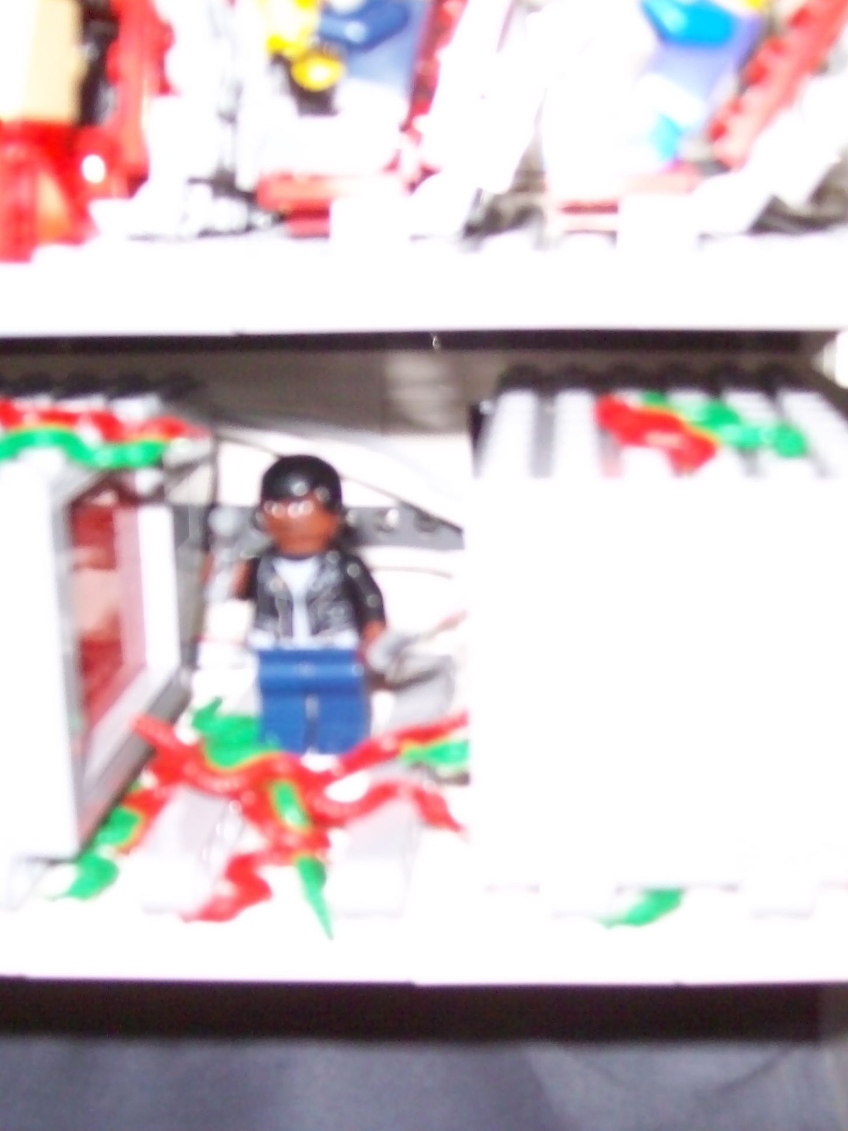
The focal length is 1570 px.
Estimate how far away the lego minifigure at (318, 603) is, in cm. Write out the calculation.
Edges: (274, 463), (346, 749)
True span ~ 4.2 cm
Span in pixels = sqrt((346 - 274)**2 + (749 - 463)**2) = 295 px
Distance from the camera = focal length * true span / span in pixels = 1570 * 4.2 / 295 = 22.4 cm
